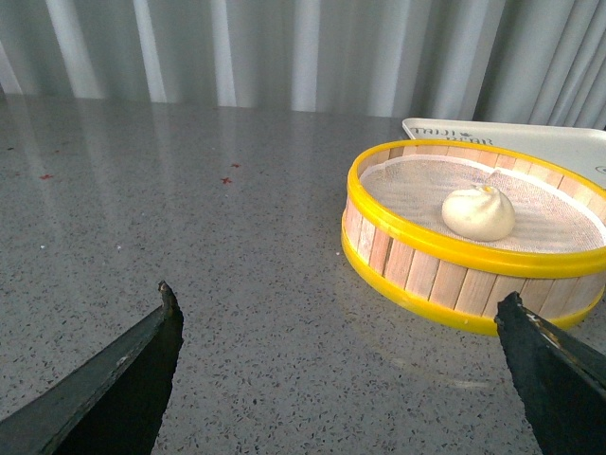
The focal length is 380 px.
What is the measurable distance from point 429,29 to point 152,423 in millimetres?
752

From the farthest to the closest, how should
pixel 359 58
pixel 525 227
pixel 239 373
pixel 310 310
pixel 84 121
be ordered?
pixel 359 58, pixel 84 121, pixel 525 227, pixel 310 310, pixel 239 373

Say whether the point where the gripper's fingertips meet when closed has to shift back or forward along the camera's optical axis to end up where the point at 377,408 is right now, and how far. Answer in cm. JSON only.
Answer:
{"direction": "forward", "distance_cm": 11.1}

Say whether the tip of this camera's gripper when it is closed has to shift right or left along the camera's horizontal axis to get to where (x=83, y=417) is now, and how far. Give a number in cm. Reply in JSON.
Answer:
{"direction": "left", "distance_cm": 4.6}

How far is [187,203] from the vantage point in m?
0.407

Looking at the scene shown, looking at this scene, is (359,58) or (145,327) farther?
(359,58)

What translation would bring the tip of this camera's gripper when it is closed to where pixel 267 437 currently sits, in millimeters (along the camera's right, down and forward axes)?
(-28, 88, 94)

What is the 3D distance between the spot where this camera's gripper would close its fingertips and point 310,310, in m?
0.179

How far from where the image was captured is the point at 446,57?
69.1cm

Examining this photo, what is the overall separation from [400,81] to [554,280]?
556 mm

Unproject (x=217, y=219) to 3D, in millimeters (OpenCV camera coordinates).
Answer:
(-85, -14, 380)

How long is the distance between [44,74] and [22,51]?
0.164 ft

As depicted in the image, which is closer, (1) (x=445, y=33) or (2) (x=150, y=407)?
(2) (x=150, y=407)

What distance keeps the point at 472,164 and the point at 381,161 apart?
0.109 m

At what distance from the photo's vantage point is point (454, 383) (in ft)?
0.751

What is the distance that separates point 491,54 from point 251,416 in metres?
0.752

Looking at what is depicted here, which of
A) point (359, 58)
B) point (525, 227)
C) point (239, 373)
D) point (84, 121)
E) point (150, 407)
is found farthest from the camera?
point (359, 58)

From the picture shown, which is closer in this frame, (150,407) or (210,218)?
(150,407)

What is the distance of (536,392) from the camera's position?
8.5cm

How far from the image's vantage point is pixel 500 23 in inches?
26.10

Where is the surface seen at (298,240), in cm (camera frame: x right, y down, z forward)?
(-0.3, 0.7, 35.4)

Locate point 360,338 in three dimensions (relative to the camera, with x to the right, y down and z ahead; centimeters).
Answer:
(3.9, 7.1, 25.6)

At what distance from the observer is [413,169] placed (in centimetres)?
41.1

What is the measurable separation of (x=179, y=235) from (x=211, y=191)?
0.309ft

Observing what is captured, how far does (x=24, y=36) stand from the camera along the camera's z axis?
2.360 feet

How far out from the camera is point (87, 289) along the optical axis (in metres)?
0.285

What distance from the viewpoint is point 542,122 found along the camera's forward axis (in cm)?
72.8
